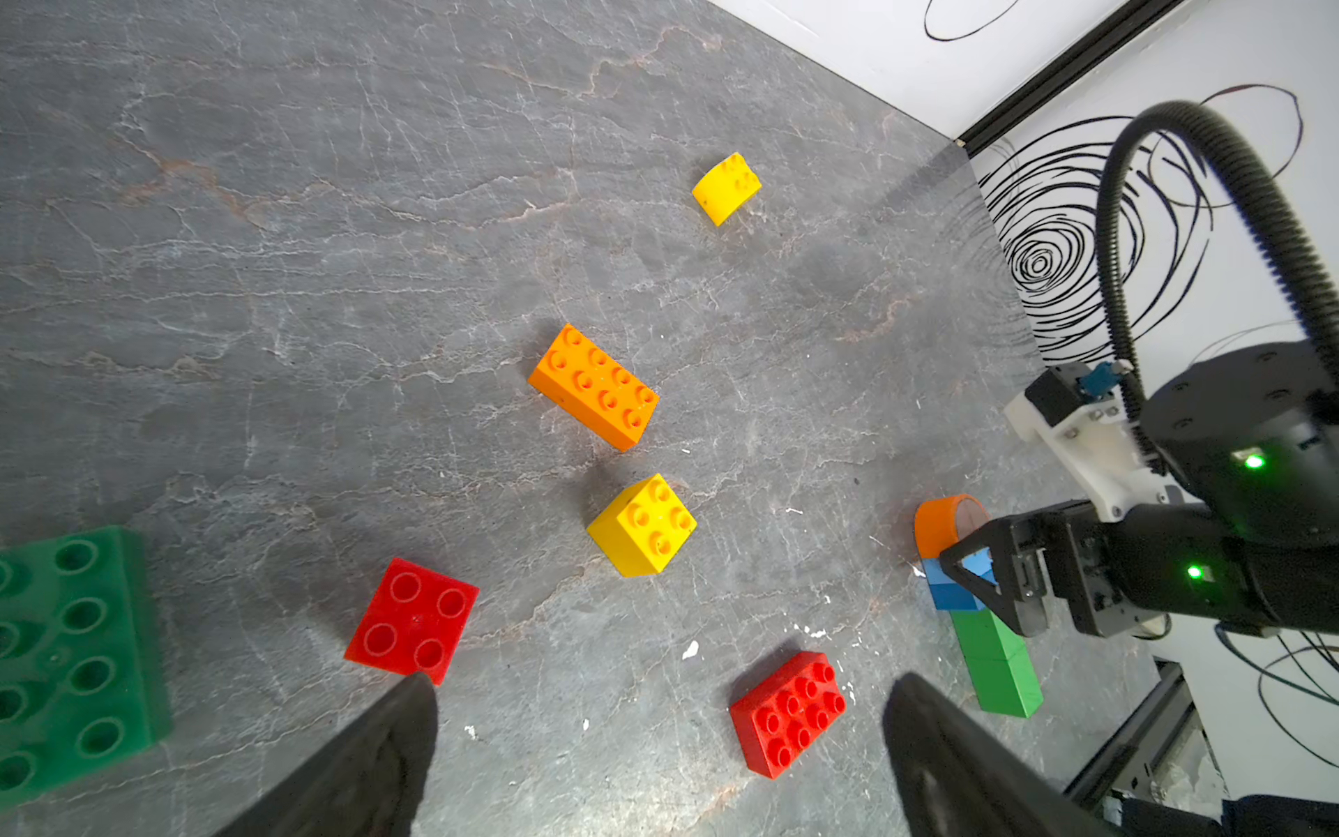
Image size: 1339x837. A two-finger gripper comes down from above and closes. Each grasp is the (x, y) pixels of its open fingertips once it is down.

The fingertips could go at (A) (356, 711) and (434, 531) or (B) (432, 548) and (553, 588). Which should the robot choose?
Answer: A

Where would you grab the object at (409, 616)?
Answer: [[337, 595], [478, 639]]

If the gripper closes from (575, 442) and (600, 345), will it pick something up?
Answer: Yes

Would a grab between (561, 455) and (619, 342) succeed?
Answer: Yes

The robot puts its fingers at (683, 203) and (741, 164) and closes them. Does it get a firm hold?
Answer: Yes

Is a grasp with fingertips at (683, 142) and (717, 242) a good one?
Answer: No

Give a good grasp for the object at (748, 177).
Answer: [[700, 165], [745, 222]]

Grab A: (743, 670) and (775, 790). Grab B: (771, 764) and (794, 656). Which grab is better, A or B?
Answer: A

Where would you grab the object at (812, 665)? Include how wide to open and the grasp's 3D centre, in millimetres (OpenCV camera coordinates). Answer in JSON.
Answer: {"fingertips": [[726, 738], [818, 647]], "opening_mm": 82, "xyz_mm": [64, 140, 264]}

